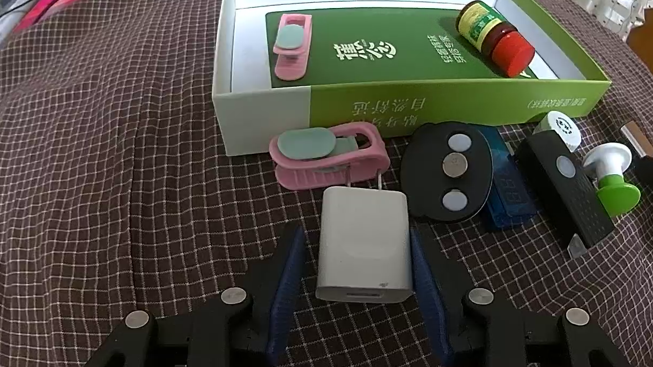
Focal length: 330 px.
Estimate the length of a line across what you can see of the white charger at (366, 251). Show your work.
Physical size ≈ 4.1 cm
Endpoints: (363, 302), (370, 188)
Size in pixels = √((370 − 363)² + (302 − 188)²) = 114 px
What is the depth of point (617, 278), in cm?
12.0
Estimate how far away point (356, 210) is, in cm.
11.5
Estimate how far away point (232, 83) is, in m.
0.17
